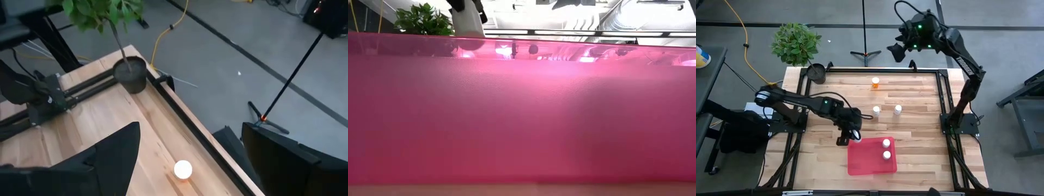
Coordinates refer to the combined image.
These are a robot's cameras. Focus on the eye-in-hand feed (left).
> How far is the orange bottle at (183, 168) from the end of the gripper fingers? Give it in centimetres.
36.7 cm
